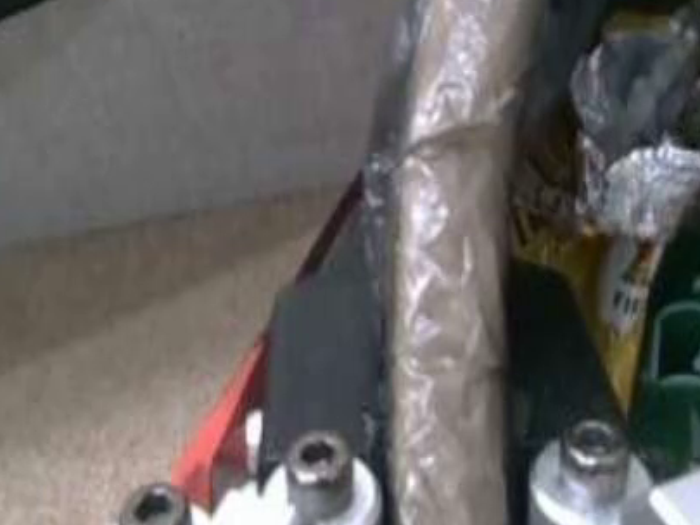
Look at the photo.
- Determine the distance from point (113, 320) to point (12, 164). (Unit: inches) Leave out the unit.
= 3.7
- Measure the straight-line distance from point (275, 151) to point (19, 123). (Unit: inches) Leave out the unit.
= 5.8
- Let me know the depth of point (275, 151). (Unit: inches) Leave out the unit.
= 20.3
- How far is it from point (63, 463) over to point (80, 111)? (Unit: inches) Leave out the unit.
= 6.1
